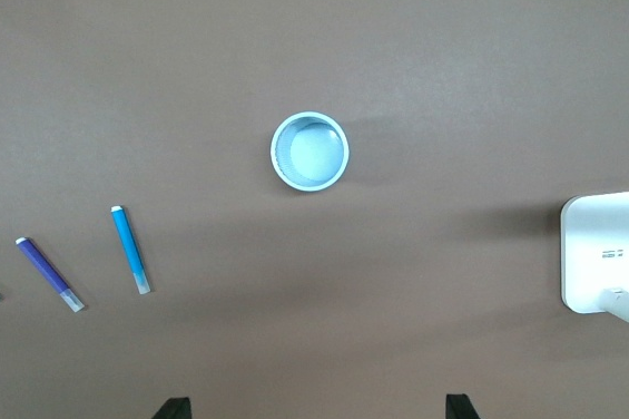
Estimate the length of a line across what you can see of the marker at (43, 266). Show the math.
Real size ≈ 13.1 cm
Opposite edges: (20, 238), (79, 309)
Apparent size = √((79 - 20)² + (309 - 238)²) = 92 px
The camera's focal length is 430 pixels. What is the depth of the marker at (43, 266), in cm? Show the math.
Distance from the camera = focal length · real size / apparent size = 430 · 13.1 / 92 = 61.2 cm
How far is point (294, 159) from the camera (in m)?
0.589
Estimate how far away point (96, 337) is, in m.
0.664
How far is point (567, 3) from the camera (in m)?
0.540
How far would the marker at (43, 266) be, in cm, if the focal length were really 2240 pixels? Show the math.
Distance from the camera = focal length · real size / apparent size = 2240 · 13.1 / 92 = 319.0 cm
